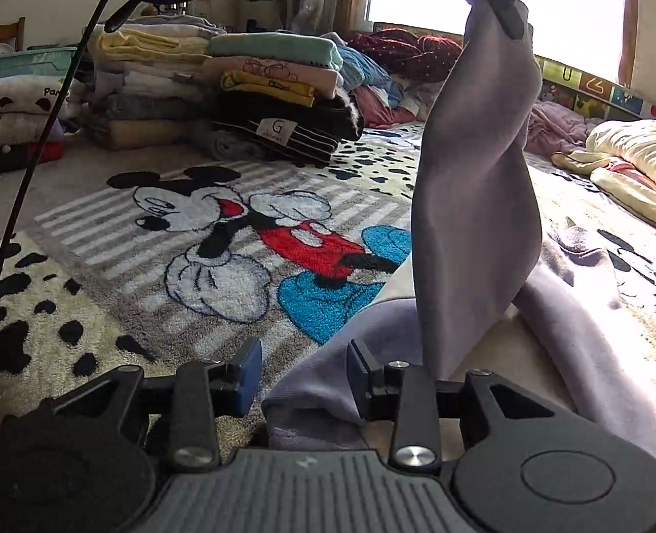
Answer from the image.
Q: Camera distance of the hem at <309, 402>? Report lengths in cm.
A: 15.0 cm.
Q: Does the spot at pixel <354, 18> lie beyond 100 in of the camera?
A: No.
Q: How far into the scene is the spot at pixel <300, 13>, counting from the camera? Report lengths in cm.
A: 163.4 cm.
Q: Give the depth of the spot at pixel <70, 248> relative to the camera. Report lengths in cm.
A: 23.7 cm.
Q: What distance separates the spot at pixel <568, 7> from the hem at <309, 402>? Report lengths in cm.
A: 195.6 cm.
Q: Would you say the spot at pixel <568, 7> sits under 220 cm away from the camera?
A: Yes.
